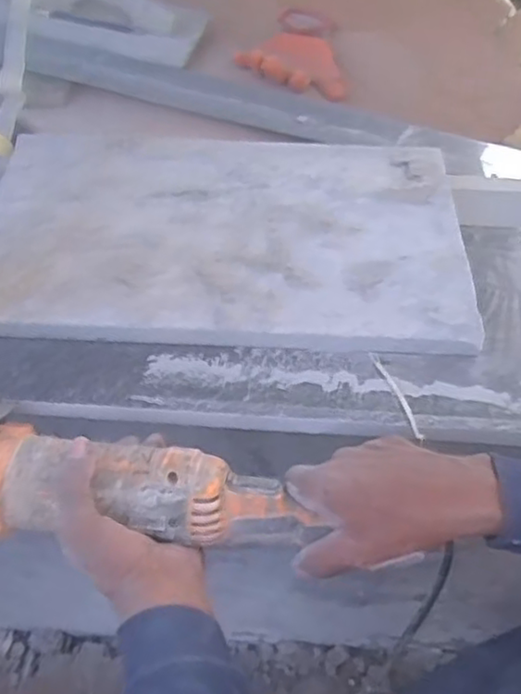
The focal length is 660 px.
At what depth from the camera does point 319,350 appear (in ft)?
1.727

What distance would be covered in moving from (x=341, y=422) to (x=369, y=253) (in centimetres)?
15.9

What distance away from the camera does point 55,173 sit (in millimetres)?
611

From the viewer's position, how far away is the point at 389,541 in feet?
1.346

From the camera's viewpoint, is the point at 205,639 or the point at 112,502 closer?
the point at 205,639

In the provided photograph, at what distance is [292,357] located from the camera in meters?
0.523

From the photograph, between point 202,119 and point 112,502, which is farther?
point 202,119

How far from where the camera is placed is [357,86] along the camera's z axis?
2.887ft

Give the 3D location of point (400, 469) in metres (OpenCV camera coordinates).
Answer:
(0.088, 0.077, 0.423)

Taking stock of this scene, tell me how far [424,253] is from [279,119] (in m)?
0.284

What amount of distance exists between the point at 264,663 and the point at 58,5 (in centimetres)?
116.1

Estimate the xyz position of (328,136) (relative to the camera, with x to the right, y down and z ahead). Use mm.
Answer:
(78, -241, 740)

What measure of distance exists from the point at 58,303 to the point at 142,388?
95 mm

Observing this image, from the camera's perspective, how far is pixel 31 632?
1.293 m

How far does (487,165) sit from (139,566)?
59.3 cm

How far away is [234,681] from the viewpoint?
1.270 feet

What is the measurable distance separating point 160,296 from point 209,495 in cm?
16.6

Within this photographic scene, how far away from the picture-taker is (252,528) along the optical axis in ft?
1.507

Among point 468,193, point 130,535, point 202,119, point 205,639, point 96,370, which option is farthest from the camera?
point 202,119

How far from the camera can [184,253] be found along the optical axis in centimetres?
55.8

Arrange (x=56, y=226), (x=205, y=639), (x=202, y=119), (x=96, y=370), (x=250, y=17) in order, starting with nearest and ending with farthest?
(x=205, y=639) < (x=96, y=370) < (x=56, y=226) < (x=202, y=119) < (x=250, y=17)

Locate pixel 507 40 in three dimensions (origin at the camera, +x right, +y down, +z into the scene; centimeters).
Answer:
(32.1, -39.9, 83.4)

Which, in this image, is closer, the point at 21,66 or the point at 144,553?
the point at 144,553
